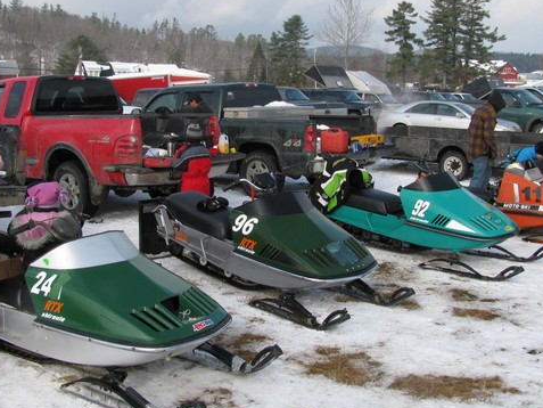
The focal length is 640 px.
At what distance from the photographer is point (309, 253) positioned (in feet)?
17.3

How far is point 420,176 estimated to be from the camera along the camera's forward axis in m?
7.41

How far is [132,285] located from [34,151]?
5.43m

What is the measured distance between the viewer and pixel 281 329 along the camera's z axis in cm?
505

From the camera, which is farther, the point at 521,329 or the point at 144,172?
the point at 144,172

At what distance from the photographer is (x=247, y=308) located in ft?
18.2

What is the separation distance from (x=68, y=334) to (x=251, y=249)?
81.6 inches

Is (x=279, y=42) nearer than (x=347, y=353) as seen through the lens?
No

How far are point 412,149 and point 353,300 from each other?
820 centimetres

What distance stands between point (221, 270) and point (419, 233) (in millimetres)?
2134

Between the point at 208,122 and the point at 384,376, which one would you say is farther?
the point at 208,122

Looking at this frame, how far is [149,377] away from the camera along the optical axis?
4.15 metres

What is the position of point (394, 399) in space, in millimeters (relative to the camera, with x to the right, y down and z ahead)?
(748, 1189, 3899)

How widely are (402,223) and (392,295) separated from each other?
1.40 m

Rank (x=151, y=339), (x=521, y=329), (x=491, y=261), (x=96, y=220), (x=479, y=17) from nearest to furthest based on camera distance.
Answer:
(x=151, y=339)
(x=521, y=329)
(x=491, y=261)
(x=96, y=220)
(x=479, y=17)

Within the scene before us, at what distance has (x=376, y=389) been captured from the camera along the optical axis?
4.03 meters

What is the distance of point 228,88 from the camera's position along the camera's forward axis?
37.9 feet

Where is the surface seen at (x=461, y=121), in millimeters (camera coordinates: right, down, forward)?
(4728, -2053, 15970)

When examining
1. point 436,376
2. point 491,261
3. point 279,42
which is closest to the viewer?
point 436,376

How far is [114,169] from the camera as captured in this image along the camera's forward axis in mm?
7786

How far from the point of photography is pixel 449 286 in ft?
20.3

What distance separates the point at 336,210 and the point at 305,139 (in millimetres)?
2706

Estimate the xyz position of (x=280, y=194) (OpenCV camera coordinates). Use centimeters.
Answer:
(8, -9, 568)
